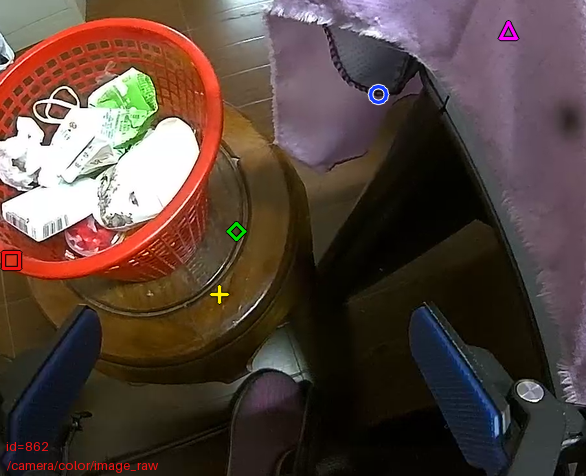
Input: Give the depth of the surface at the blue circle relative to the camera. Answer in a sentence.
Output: It's 19.3 centimeters away.
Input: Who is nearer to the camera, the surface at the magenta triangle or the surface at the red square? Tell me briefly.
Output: The surface at the magenta triangle.
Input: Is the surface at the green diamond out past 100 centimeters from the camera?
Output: No.
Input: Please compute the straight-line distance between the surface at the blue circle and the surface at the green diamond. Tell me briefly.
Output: Around 25.2 centimeters, point to point.
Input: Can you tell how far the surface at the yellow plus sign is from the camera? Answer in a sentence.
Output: I'd say 39.7 centimeters.
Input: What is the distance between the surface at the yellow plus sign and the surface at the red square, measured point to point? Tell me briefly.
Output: About 22.0 centimeters apart.
